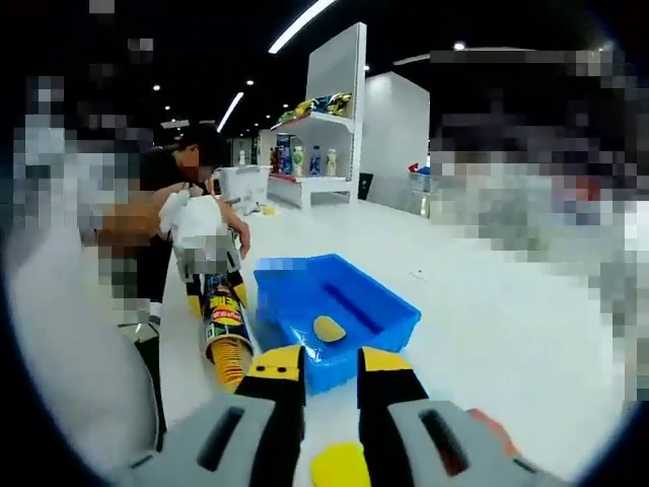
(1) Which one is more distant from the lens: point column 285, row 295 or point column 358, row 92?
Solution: point column 358, row 92
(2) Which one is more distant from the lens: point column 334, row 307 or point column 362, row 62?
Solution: point column 362, row 62
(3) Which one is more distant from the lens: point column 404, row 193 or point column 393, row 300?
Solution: point column 404, row 193
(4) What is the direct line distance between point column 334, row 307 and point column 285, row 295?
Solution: 9.3 centimeters
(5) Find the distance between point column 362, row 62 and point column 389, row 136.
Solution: 178.7 centimeters
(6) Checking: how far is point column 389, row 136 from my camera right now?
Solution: 264.7 centimeters
